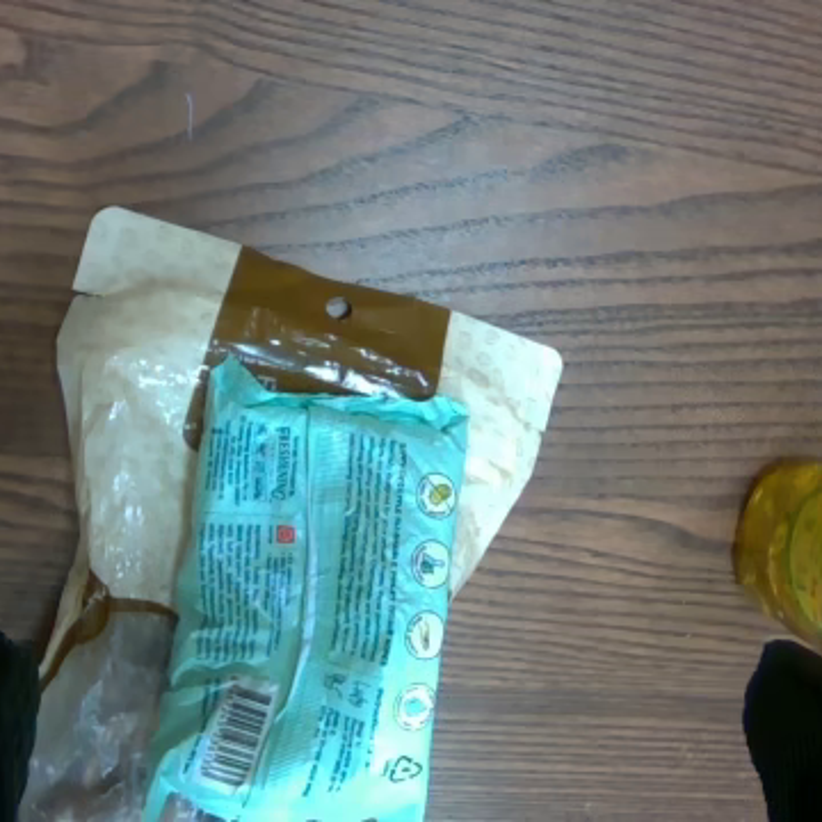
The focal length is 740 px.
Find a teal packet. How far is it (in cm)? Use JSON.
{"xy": [295, 729], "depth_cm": 19.8}
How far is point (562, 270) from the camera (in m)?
0.247
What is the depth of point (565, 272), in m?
0.247
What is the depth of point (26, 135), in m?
0.214
